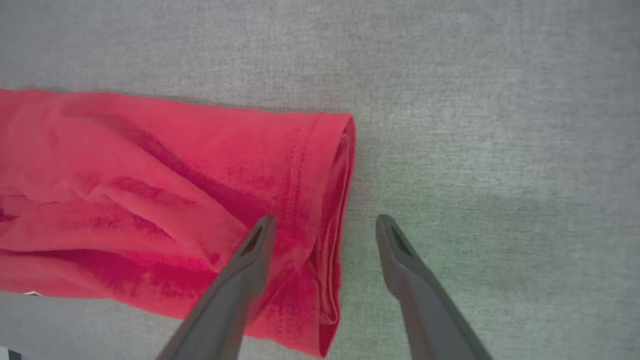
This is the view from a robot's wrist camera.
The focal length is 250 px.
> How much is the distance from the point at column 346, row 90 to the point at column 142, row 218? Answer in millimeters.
About 128mm
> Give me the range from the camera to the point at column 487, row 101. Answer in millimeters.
About 109mm
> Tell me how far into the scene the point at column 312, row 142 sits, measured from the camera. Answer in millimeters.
About 102mm
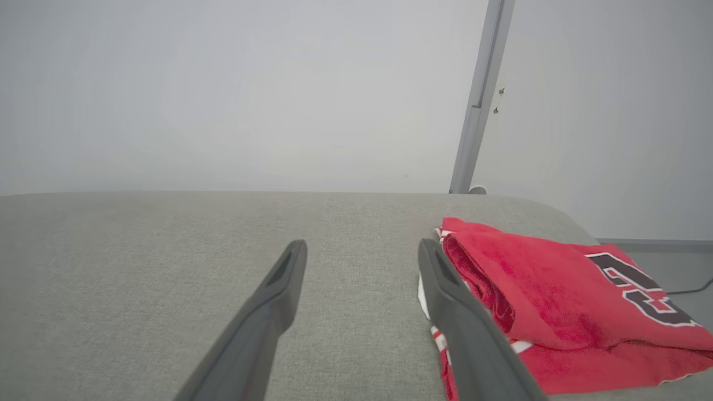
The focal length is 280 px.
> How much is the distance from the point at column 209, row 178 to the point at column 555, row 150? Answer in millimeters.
About 849mm
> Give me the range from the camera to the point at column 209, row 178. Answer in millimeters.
About 625mm
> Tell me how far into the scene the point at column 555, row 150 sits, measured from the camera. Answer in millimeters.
About 692mm
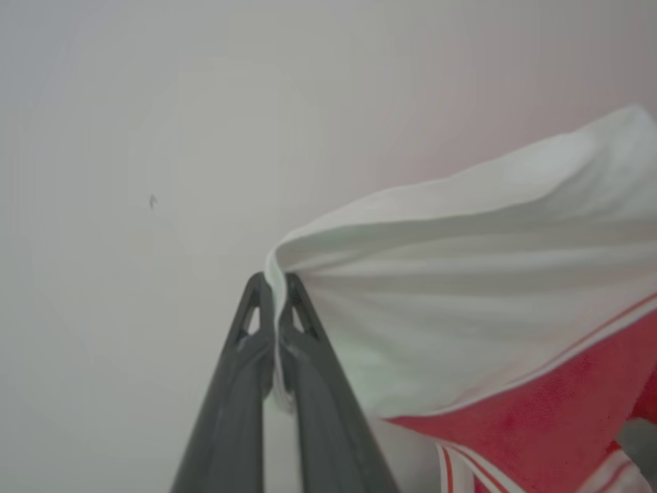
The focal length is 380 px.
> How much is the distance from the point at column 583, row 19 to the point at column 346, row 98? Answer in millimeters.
About 195mm
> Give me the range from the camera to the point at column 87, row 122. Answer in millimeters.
About 257mm
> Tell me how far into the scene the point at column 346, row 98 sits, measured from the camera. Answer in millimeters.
About 292mm
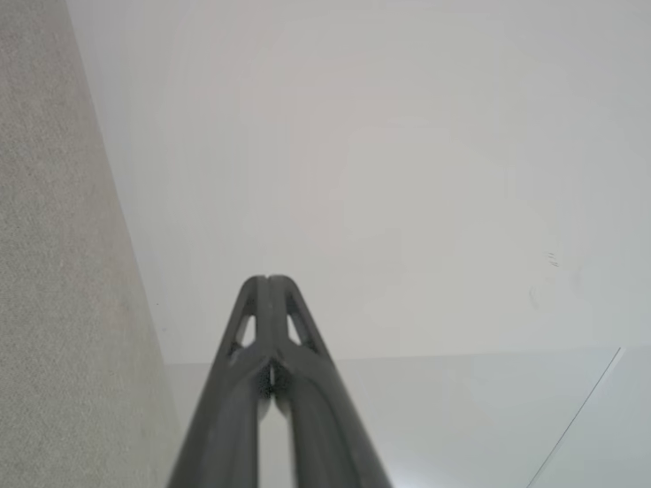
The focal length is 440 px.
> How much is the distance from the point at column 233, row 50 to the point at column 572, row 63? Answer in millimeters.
About 365mm
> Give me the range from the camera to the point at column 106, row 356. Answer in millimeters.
About 340mm
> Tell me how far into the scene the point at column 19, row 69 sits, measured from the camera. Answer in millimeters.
About 225mm
